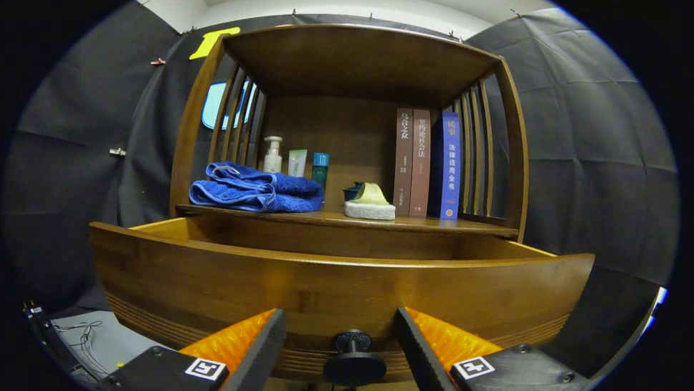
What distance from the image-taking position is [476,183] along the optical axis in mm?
444

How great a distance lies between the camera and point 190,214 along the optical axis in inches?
11.56

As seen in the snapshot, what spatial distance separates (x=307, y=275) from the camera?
0.425ft

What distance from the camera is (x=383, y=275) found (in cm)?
13.1

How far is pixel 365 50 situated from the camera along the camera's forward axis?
1.285ft

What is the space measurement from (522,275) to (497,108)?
1110 millimetres

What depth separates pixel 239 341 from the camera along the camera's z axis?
0.279 feet

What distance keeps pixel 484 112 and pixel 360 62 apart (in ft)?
0.95

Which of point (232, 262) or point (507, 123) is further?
point (507, 123)

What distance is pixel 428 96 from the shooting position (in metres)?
0.58

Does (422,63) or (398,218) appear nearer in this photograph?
(398,218)

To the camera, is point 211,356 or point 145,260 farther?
point 145,260

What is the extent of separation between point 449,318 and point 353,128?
60.9 centimetres

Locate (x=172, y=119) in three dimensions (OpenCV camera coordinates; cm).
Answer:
(-89.2, -48.6, 90.6)

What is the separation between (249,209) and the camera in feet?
0.95

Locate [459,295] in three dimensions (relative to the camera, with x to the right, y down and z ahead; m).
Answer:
(0.078, 0.075, 0.132)

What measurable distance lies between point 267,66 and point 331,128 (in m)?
0.28

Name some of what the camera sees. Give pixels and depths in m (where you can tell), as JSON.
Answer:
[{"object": "desk", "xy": [452, 224]}, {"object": "sponge", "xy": [369, 204], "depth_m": 0.332}, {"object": "folded blue towel", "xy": [257, 189], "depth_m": 0.315}, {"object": "drawer", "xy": [338, 288], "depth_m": 0.130}]
